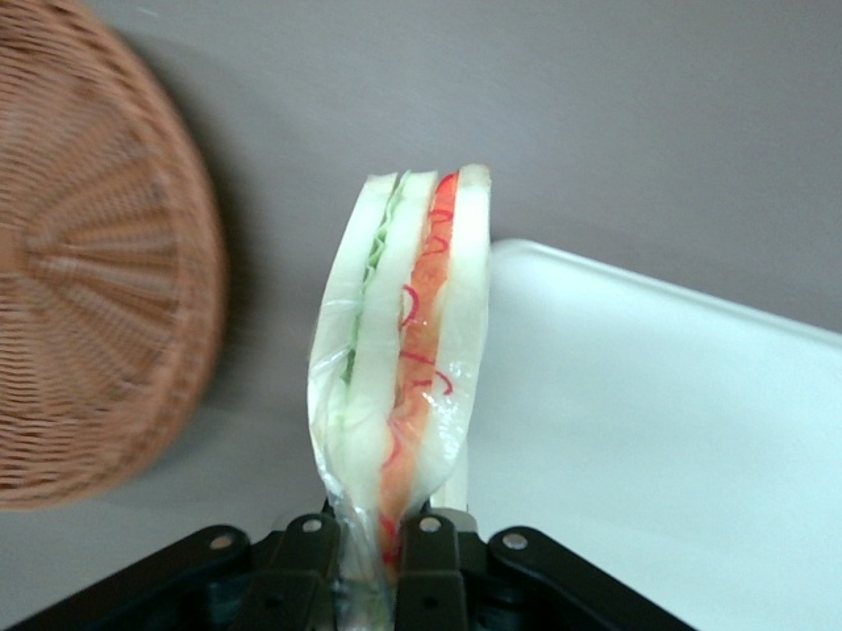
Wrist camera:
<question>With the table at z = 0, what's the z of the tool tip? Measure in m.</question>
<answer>0.150 m.</answer>
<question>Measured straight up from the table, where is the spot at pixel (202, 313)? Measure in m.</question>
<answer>0.057 m.</answer>
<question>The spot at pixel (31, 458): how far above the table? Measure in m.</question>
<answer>0.034 m.</answer>
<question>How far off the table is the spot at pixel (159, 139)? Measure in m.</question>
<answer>0.057 m.</answer>
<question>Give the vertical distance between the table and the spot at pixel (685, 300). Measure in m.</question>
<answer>0.000 m.</answer>
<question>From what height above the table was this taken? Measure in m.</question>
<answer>0.297 m.</answer>
